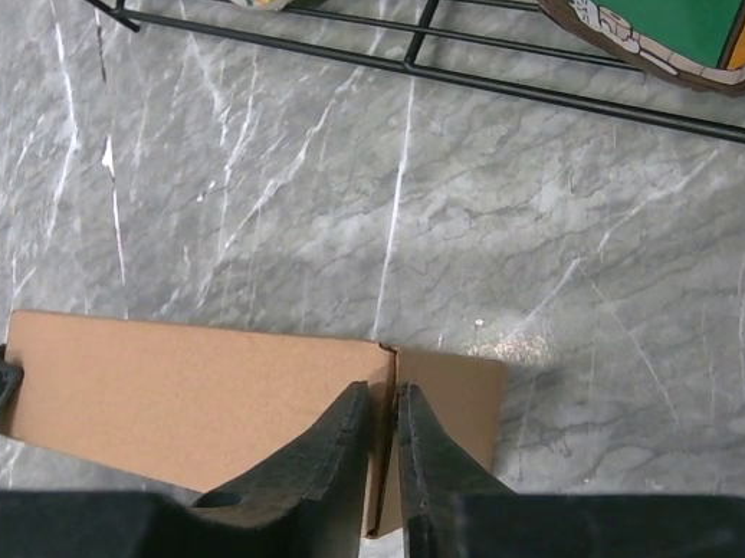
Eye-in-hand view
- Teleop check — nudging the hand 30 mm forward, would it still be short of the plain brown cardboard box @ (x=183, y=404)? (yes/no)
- No.
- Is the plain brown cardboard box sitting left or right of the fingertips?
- Left.
